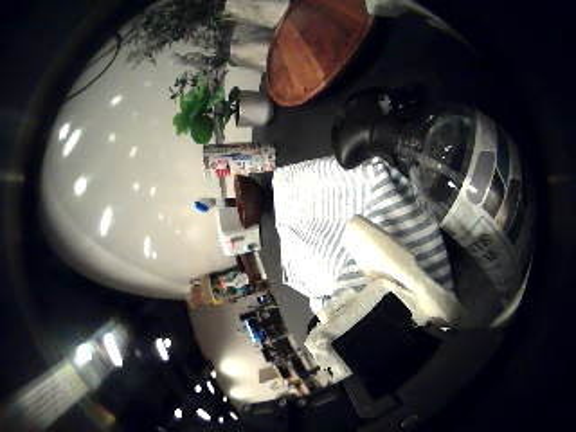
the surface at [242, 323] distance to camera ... 4.197 meters
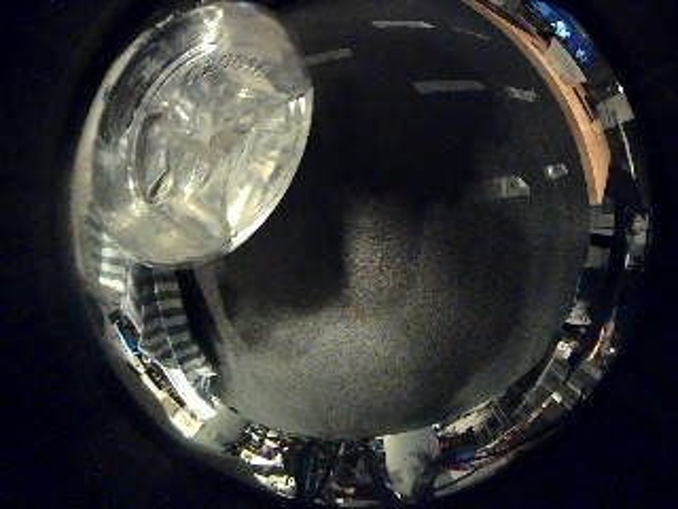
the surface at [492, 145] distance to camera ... 0.066 meters
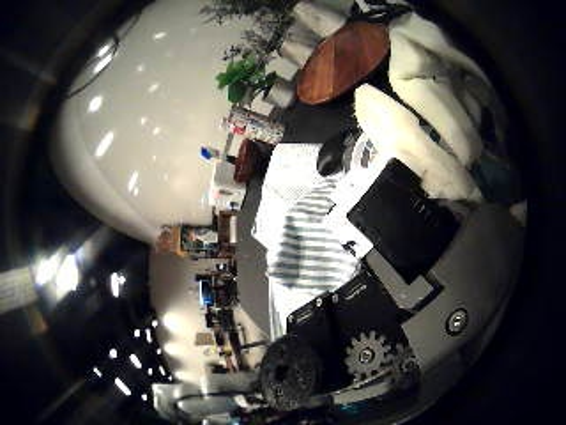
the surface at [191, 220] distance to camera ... 1.908 meters
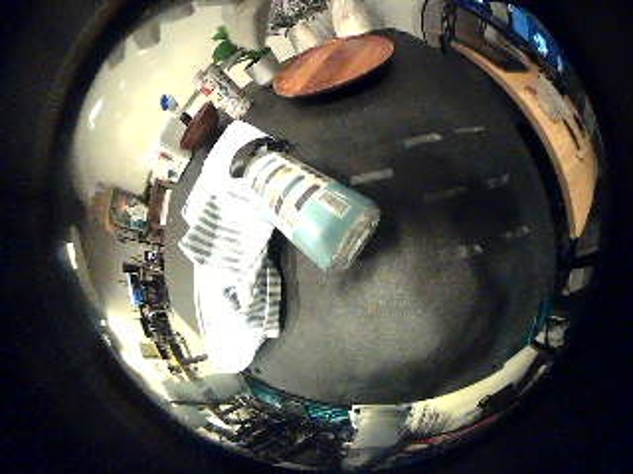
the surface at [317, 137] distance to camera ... 0.224 meters
